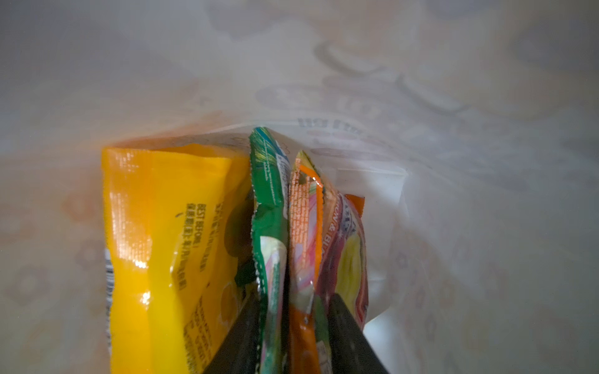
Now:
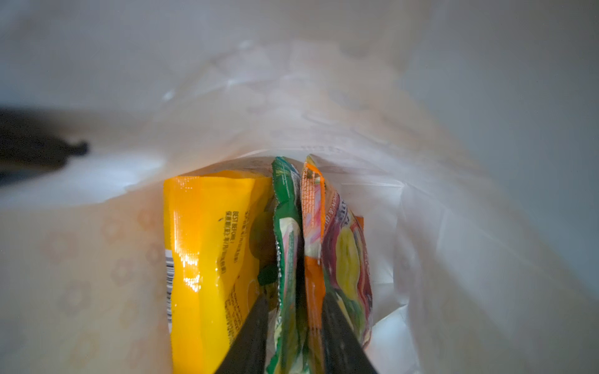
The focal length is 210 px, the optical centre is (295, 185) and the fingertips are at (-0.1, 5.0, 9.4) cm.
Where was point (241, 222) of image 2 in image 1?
[209, 218]
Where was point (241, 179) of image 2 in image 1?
[211, 157]
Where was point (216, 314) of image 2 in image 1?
[171, 344]
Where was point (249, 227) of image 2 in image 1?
[223, 223]
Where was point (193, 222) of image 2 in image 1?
[141, 217]
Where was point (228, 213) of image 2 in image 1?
[190, 206]
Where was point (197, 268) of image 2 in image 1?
[147, 279]
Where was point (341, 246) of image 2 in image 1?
[344, 263]
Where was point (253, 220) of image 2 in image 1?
[230, 213]
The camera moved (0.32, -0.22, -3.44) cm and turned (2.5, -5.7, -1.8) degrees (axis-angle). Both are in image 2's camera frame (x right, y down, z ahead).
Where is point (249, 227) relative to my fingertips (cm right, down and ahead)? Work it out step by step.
In image 1: (223, 223)
Lens distortion: small
With the camera's turn undone = (223, 223) rotated by (-2.5, 5.7, 1.8) degrees = (244, 229)
Disparity in x = 244 − 249 = -5 px, too small to triangulate
Depth ≈ 13.8 cm
Right of the camera ≈ -3.0 cm
Down from the camera ≈ 2.5 cm
Offset = (right, down, depth) − fingertips = (-3.0, 2.5, 13.8) − (-0.1, 5.0, 9.4) = (-2.9, -2.5, 4.4) cm
Is that point where the fingertips would close? no
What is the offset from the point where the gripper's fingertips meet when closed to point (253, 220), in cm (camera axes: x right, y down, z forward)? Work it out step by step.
In image 1: (230, 213)
Lens distortion: small
With the camera's turn undone = (230, 213) rotated by (-2.5, 5.7, 1.8) degrees = (251, 220)
Disparity in x = 251 − 253 = -2 px, too small to triangulate
Depth ≈ 13.9 cm
Right of the camera ≈ -2.7 cm
Down from the camera ≈ 2.1 cm
Offset = (right, down, depth) − fingertips = (-2.7, 2.1, 13.9) − (-0.1, 5.0, 9.4) = (-2.6, -2.9, 4.5) cm
Is that point where the fingertips would close? no
